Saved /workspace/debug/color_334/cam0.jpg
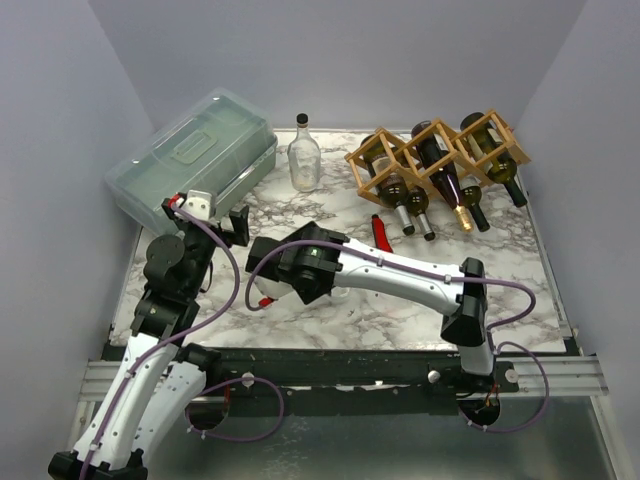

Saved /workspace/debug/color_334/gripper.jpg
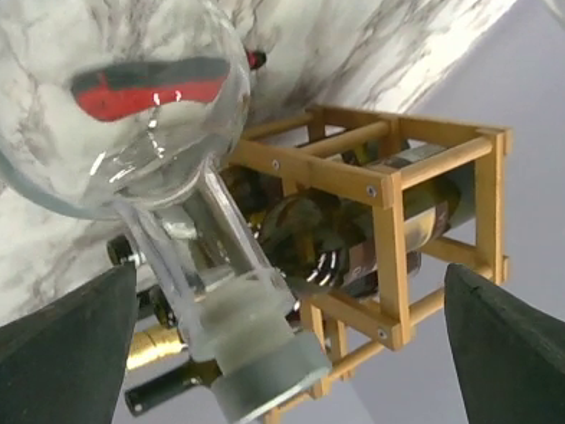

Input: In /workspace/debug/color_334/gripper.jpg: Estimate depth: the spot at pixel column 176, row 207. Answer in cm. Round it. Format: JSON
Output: {"estimate_cm": 17}
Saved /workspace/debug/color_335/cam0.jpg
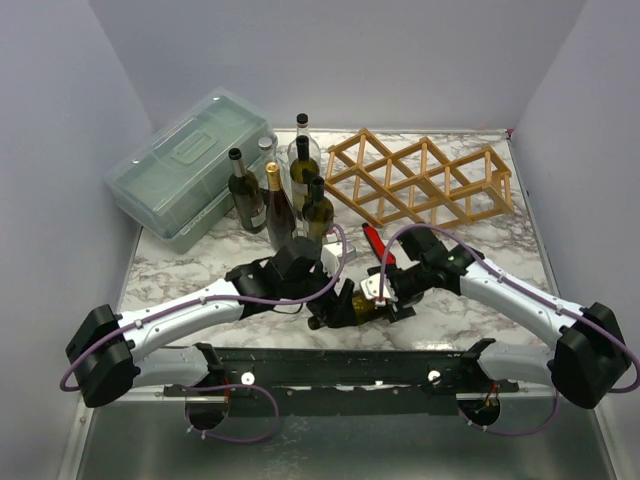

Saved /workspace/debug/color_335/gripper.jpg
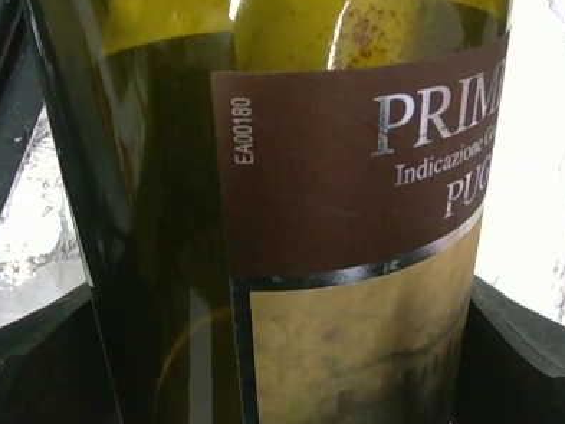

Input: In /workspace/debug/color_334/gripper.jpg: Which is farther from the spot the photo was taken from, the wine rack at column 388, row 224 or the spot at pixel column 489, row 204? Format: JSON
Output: {"estimate": "spot at pixel column 489, row 204"}
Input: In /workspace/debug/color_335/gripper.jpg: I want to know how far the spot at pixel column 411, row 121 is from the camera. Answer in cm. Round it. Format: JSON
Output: {"estimate_cm": 7}
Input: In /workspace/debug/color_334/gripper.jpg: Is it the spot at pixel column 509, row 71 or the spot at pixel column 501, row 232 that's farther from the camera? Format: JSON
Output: {"estimate": "spot at pixel column 509, row 71"}
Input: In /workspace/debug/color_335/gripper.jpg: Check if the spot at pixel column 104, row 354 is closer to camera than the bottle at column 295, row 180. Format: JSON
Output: {"estimate": false}
